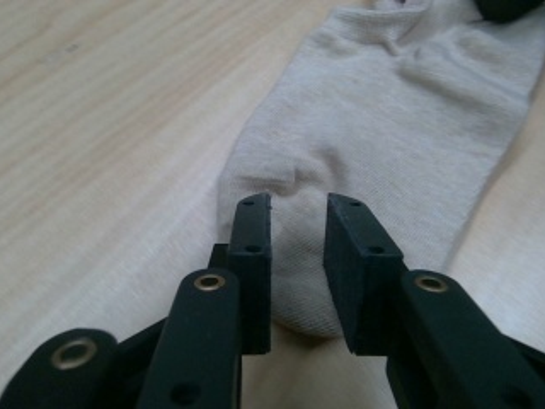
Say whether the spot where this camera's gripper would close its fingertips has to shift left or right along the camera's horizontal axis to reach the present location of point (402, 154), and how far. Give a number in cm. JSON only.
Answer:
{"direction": "right", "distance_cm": 3.4}

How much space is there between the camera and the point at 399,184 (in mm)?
110

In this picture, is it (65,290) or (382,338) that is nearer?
(382,338)

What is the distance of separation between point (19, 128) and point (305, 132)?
0.360 feet

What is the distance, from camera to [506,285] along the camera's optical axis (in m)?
0.114

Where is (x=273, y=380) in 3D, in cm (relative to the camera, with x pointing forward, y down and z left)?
(10.1, 4.8, 0.0)

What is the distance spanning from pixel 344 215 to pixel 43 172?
10.9cm

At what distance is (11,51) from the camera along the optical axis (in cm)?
15.7

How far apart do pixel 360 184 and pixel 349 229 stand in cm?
3.2

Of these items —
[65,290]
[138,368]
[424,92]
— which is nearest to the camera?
[138,368]

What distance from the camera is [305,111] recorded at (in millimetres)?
127

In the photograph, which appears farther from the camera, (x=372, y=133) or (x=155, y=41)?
(x=155, y=41)

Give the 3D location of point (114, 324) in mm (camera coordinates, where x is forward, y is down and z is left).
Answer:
(107, 35, 46)

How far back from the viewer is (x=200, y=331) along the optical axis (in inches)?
2.22

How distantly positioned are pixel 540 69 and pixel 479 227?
77 millimetres

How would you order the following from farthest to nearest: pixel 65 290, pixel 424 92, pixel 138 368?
pixel 424 92 > pixel 65 290 > pixel 138 368

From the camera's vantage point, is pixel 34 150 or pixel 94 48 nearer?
pixel 34 150

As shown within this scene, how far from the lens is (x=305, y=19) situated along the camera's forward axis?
0.537 ft

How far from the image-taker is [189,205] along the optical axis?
0.407ft

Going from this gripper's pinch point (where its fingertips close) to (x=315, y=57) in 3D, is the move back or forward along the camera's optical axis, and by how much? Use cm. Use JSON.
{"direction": "forward", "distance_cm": 3.3}

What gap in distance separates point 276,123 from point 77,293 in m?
0.083

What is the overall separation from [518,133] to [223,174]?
10.7 cm

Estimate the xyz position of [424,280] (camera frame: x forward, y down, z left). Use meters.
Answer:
(0.070, 0.014, -0.029)

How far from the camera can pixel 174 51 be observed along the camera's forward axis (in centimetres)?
15.6

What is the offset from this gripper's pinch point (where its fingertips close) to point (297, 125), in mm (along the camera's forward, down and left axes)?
(10, -34, -2)

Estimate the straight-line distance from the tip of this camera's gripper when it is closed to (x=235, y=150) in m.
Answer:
0.035

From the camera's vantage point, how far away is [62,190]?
0.417 ft
